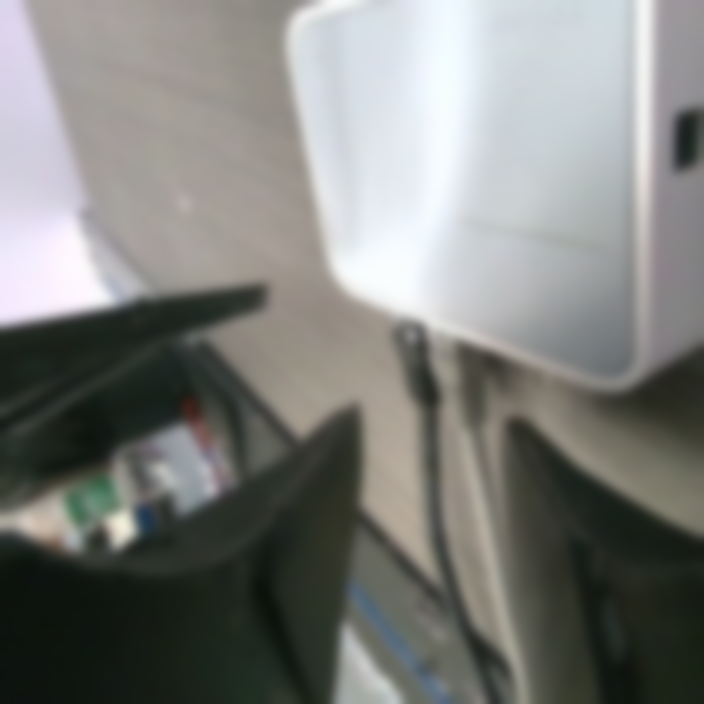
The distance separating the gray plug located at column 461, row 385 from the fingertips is 0.018 metres.
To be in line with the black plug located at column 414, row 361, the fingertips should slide 0.003 metres to the left.
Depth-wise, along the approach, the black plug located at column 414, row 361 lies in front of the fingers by 0.028 metres.
